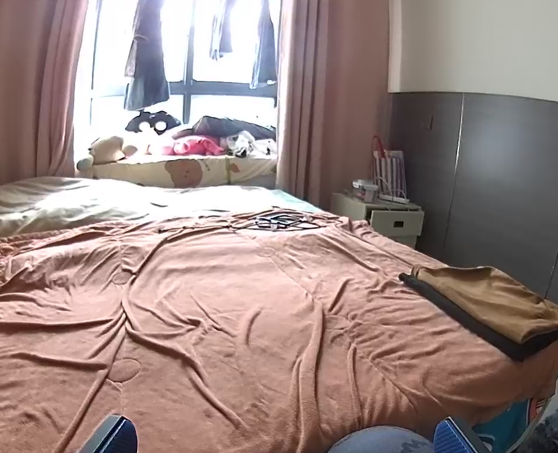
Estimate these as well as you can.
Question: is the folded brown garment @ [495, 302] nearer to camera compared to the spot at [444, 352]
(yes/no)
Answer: no

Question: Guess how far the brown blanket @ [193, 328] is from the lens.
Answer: about 0.593 m

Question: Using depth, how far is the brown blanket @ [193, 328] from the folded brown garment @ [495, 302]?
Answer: about 0.627 m

